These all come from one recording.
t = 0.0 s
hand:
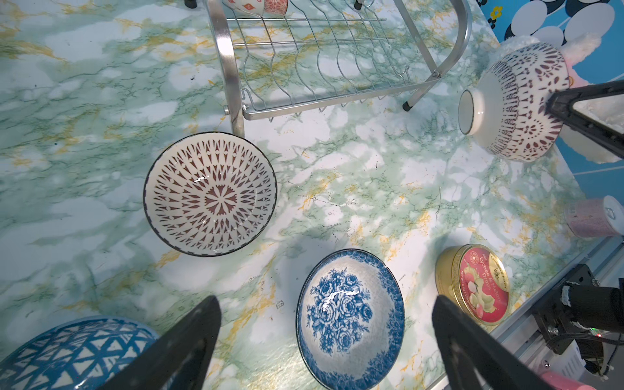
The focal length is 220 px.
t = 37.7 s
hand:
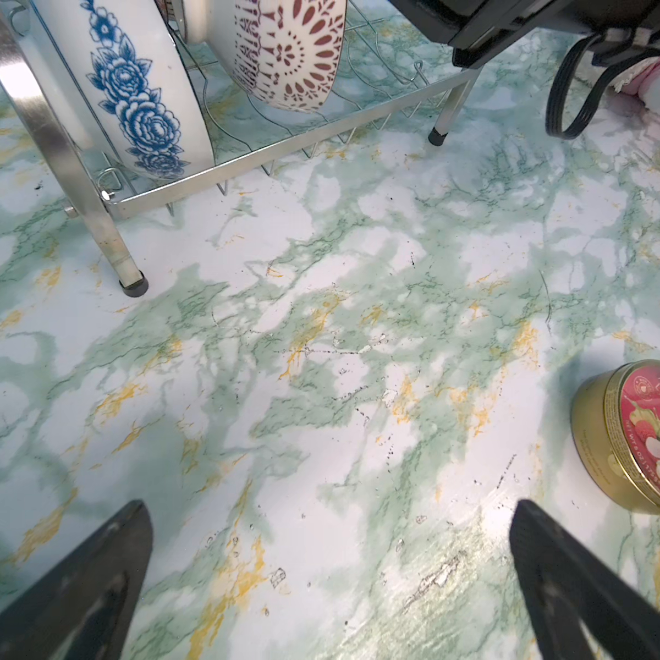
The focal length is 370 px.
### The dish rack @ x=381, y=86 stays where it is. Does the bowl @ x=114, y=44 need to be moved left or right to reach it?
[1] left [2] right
2

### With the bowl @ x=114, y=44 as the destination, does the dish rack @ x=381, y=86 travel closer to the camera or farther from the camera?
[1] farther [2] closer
2

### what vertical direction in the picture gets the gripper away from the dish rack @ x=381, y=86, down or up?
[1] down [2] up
1

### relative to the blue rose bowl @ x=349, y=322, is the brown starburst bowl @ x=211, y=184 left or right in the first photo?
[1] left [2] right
1

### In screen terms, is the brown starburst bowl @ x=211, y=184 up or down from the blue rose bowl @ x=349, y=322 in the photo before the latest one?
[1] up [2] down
1

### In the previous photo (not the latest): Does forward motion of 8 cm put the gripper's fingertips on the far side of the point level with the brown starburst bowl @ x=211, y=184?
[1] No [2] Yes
1

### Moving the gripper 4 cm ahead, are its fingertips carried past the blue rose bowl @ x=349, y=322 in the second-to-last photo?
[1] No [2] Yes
1

